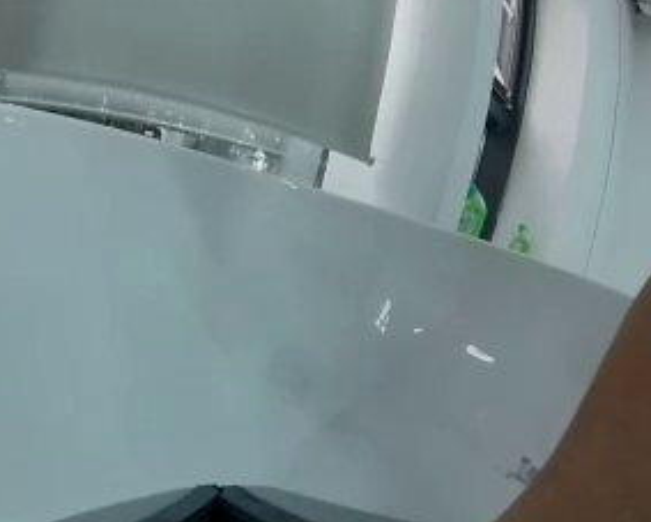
Tell me the distance between the camera and the spot at column 251, row 21. 54.0cm.
depth of the spot at column 286, row 106 61.8cm.
Could you figure out which of the spot at column 263, row 5 and the spot at column 47, row 143 is farther away? The spot at column 263, row 5.
